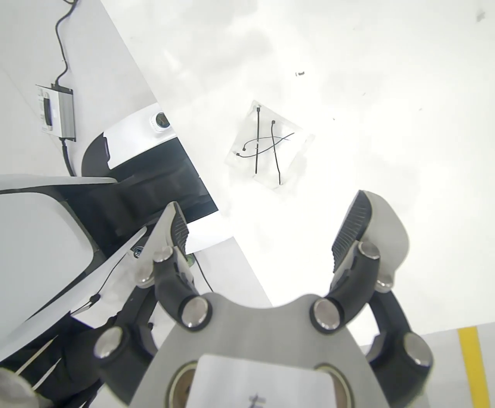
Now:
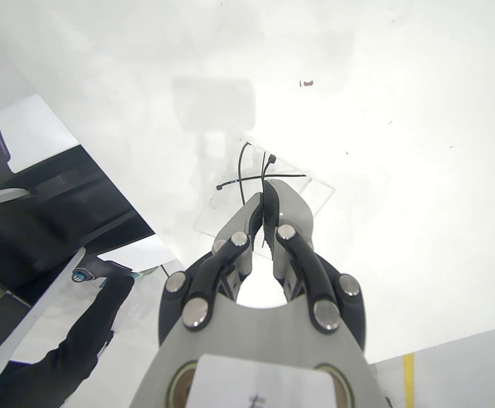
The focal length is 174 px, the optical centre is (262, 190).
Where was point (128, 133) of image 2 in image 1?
[194, 114]
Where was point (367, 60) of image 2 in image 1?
[339, 54]
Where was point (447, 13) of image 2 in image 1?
[393, 16]
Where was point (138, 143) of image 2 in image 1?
[198, 120]
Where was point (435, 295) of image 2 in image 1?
[442, 258]
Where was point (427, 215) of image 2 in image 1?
[413, 170]
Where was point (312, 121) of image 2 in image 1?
[305, 97]
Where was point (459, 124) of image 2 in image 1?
[422, 91]
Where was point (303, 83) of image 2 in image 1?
[297, 73]
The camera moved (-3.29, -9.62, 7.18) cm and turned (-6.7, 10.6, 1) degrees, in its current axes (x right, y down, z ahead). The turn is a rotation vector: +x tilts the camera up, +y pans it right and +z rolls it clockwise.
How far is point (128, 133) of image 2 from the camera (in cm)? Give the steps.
In image 1: (194, 114)
Lens distortion: small
With the camera's turn undone = (194, 114) rotated by (6.7, -10.6, -1) degrees = (145, 80)
Disparity in y = 80 − 133 = -53 px
Pixels from centre = 80 − 190 = -110 px
Depth = (focal length × move down − pixels from centre × move ahead) ÷ disparity = (174 × (-9.62) − (-110) × 7.18) ÷ (-53) = (-1673.88 − (-789.8)) ÷ (-53) = -884.08 ÷ (-53) = 16.7 cm
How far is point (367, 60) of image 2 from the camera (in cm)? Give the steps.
In image 1: (339, 54)
Lens distortion: small
With the camera's turn undone = (339, 54) rotated by (6.7, -10.6, -1) degrees = (306, 27)
Disparity in x = 306 − 367 = -61 px
Pixels from centre = 306 − 262 = 44 px
Depth = (focal length × move right − pixels from centre × move ahead) ÷ disparity = (174 × (-3.29) − 44 × 7.18) ÷ (-61) = (-572.46 − 315.92) ÷ (-61) = -888.38 ÷ (-61) = 14.6 cm
